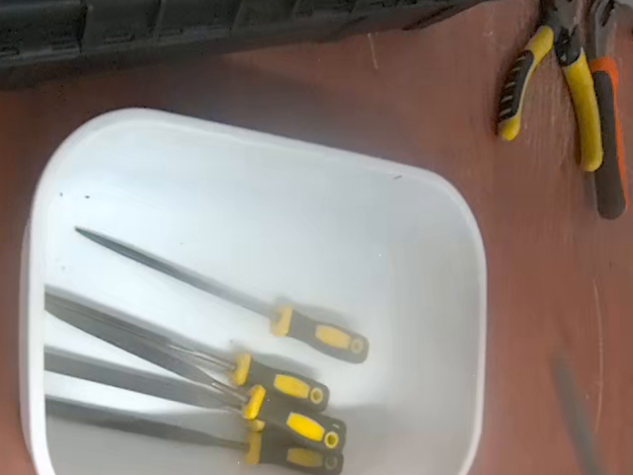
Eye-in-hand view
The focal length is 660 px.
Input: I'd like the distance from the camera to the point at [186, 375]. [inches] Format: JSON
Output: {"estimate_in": 12.7}
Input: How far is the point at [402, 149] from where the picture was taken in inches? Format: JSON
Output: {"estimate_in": 17.6}
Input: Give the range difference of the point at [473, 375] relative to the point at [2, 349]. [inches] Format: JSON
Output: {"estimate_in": 3.6}
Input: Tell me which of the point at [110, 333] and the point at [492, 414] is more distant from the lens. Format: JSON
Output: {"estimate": "point at [492, 414]"}
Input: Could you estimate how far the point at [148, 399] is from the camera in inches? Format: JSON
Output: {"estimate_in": 12.5}
